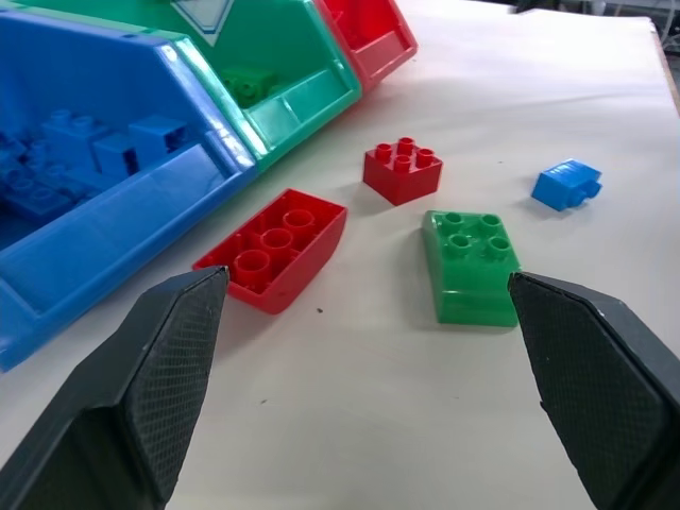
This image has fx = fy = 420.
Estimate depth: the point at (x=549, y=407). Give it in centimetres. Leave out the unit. 8.4
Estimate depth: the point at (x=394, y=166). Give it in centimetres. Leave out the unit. 21.8
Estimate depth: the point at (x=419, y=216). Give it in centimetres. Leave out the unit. 21.7
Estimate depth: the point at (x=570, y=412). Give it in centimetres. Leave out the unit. 7.7
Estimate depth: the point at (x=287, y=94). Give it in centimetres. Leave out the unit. 22.7
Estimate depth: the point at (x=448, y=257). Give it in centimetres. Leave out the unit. 16.5
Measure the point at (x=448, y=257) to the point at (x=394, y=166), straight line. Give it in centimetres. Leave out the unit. 7.3
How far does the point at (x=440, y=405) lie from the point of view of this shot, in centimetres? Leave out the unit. 13.4
